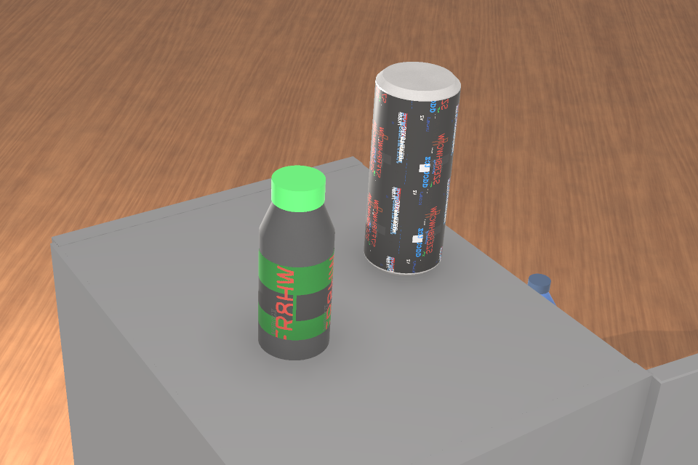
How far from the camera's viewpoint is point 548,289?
1459 mm

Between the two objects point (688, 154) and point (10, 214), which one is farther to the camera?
point (688, 154)

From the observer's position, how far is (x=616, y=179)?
2.05m

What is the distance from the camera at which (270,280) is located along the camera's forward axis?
0.62 m

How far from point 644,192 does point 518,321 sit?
1.40 m

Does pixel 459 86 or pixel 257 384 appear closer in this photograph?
pixel 257 384

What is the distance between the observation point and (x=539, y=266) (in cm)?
177.8

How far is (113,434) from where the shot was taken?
73.0cm

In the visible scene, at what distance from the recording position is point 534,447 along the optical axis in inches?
24.02

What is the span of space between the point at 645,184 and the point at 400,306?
144.6cm

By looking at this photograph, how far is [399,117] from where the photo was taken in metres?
0.66

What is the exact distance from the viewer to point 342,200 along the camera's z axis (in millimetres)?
808

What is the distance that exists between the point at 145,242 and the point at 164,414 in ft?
0.51

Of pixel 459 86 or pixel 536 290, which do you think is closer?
pixel 459 86

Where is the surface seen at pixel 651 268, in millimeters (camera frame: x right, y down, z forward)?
(495, 59, 1789)

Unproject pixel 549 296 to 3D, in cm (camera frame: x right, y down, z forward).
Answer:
(26.9, 8.6, 146.9)

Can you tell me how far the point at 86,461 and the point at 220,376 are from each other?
23.3cm

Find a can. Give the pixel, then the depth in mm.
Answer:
(410, 166), 678 mm
